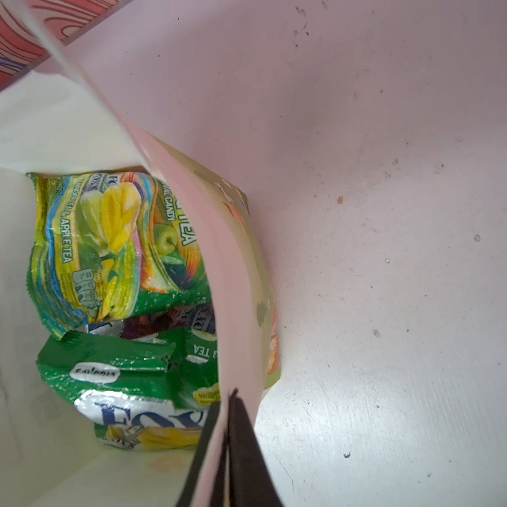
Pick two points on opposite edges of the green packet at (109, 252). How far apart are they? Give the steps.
Actual size ~ 10.0 cm
Endpoints: (90, 173), (126, 317)
Size in pixels = sqrt((126 - 90)**2 + (317 - 173)**2) = 148 px
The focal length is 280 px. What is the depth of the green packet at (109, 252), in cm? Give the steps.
Depth = focal length * actual size / size in pixels = 280 * 10.0 / 148 = 18.9 cm
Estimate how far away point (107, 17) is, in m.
0.488
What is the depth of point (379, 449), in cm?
28.9
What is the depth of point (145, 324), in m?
0.185
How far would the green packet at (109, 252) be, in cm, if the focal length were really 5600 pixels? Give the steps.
Depth = focal length * actual size / size in pixels = 5600 * 10.0 / 148 = 378.4 cm
